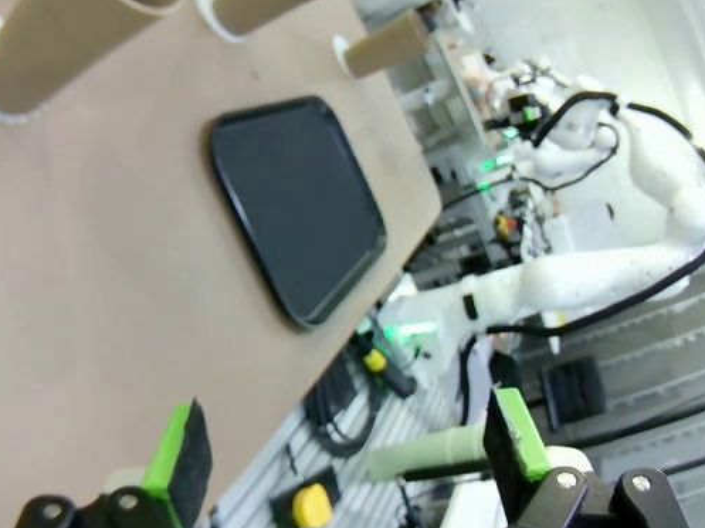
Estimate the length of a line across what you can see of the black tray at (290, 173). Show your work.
Physical size ≈ 26.2 cm
Edge pixels: (258, 109), (346, 293)
Size in the image = √((346 − 258)² + (293 − 109)²) = 204 px
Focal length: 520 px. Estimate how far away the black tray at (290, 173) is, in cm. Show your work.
Depth = focal length × physical size / size in the image = 520 × 26.2 / 204 = 66.8 cm
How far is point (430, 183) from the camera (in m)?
1.16
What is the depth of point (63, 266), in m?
0.35
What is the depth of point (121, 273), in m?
0.39
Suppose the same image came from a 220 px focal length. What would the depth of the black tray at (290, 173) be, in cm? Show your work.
Depth = focal length × physical size / size in the image = 220 × 26.2 / 204 = 28.3 cm
